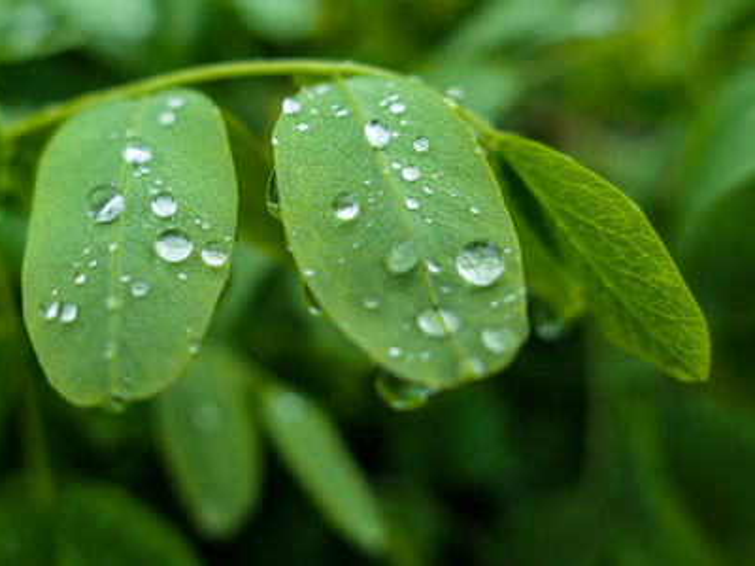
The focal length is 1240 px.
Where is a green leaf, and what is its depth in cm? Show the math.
Location: (129, 246)
Opposite edges: (91, 404), (167, 91)
Span in the image = √((167 − 91)² + (404 − 91)²) = 322 px
Physical span ≈ 2.4 cm
Distance from the camera = focal length × physical span / span in the image = 1240 × 2.4 / 322 = 9.2 cm
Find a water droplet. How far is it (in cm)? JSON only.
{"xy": [401, 391], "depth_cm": 9.5}
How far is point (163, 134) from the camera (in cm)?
10.4
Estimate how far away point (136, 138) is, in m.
0.104
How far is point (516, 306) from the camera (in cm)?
8.8
